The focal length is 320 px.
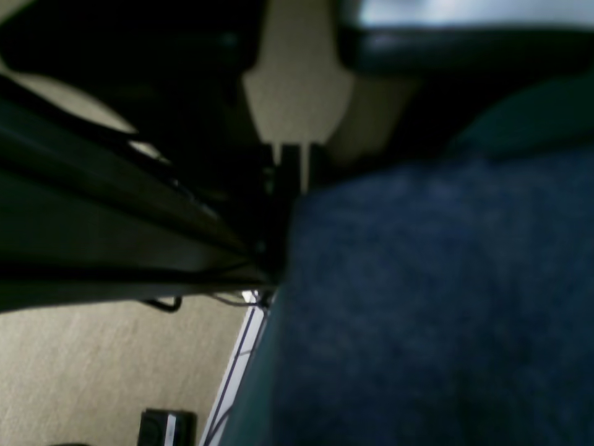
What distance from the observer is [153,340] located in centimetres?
85.2

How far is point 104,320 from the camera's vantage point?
2.819 feet

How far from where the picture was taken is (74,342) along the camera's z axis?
84.8cm

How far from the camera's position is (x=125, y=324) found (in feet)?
2.818

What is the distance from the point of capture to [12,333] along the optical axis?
2.779 ft

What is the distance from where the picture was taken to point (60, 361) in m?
0.838

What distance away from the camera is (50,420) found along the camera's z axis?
0.812m

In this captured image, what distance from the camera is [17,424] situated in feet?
2.647
